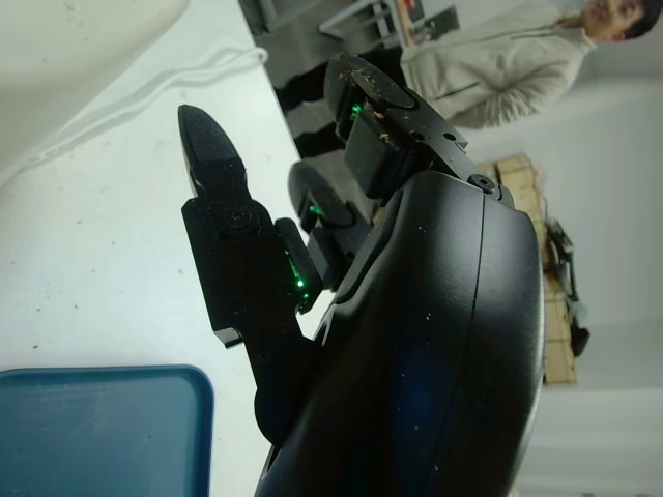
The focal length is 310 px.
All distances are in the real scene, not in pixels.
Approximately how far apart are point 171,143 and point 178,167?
0.89 inches

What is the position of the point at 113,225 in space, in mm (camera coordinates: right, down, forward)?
(-153, -13, 230)

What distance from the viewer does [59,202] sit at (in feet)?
0.67

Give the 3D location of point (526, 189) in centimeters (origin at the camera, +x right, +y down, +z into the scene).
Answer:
(191.9, -49.4, 288.1)

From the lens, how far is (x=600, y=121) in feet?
9.00

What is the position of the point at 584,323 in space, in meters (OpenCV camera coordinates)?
(2.513, 0.765, 2.920)

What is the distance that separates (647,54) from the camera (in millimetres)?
2531

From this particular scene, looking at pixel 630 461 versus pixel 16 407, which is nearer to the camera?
pixel 16 407

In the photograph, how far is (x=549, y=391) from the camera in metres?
3.18

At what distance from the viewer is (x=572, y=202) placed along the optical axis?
9.491 feet

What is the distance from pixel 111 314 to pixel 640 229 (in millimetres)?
3941

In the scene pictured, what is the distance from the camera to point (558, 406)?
315.8 cm

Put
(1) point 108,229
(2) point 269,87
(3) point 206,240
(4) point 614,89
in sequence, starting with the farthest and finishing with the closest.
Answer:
(4) point 614,89, (2) point 269,87, (1) point 108,229, (3) point 206,240

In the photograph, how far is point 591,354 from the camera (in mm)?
2995

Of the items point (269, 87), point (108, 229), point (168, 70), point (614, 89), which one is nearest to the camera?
point (108, 229)

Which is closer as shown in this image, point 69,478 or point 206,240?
point 206,240

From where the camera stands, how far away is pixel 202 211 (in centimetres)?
8.4

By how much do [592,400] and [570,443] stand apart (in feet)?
1.74

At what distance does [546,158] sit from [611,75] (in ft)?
2.83

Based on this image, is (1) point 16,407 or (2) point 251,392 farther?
(2) point 251,392

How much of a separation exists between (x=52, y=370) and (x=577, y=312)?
149.15 inches

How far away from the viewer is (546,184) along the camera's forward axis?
9.702 feet

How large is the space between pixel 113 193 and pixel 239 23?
33.4 cm
